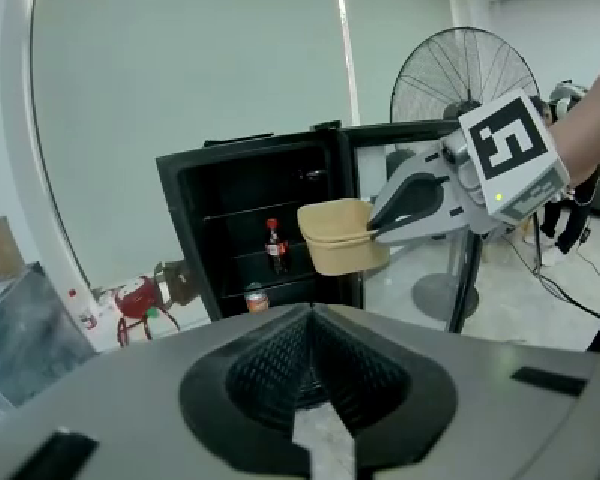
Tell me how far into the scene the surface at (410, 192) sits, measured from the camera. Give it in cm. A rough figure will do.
24cm

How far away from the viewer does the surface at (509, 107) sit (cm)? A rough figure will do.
11cm

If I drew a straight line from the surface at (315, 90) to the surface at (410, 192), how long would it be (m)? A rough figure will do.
1.27m

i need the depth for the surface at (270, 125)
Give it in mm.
1143mm

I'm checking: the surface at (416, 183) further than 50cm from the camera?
no

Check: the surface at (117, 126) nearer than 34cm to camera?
no

